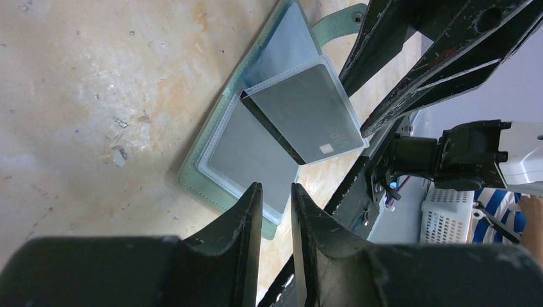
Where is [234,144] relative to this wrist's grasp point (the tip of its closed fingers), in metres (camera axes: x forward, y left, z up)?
(0.017, 0.025, 0.025)

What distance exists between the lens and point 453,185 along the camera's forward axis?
0.373 metres

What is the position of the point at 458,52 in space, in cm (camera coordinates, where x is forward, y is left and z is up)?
(12.4, -8.3, 4.6)

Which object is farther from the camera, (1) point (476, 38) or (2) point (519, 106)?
(2) point (519, 106)

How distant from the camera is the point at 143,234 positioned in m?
0.137

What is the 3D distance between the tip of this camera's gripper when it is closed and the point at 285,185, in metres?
0.067

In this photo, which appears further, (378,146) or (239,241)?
(378,146)

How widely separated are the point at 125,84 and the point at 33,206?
0.059 meters

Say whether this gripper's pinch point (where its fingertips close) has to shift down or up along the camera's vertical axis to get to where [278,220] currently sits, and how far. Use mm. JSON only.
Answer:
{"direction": "down", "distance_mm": 32}

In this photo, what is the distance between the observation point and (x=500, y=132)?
34.2 centimetres

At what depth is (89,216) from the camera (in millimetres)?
117

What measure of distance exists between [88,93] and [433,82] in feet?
0.546

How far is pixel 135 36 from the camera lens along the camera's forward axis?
122mm

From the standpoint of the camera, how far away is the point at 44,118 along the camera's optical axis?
0.101 metres

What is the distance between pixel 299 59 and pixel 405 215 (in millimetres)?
531

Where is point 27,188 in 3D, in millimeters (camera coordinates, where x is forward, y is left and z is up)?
(100, 91, -13)

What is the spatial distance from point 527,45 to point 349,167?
492 millimetres

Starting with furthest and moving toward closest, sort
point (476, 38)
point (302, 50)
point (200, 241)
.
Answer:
point (302, 50) > point (476, 38) > point (200, 241)

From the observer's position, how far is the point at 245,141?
6.86 inches

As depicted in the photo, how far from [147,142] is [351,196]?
0.273 metres

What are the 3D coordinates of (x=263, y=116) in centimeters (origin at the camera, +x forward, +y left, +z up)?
(18.3, 0.8, 2.4)

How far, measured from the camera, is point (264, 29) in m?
0.182

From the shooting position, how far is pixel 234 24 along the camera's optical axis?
166 mm

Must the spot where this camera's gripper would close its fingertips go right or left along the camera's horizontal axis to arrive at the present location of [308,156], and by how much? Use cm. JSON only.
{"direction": "right", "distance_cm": 2.5}

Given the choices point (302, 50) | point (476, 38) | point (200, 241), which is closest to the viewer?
point (200, 241)

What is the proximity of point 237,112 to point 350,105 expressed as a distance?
6.7 centimetres

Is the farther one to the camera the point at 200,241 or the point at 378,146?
the point at 378,146
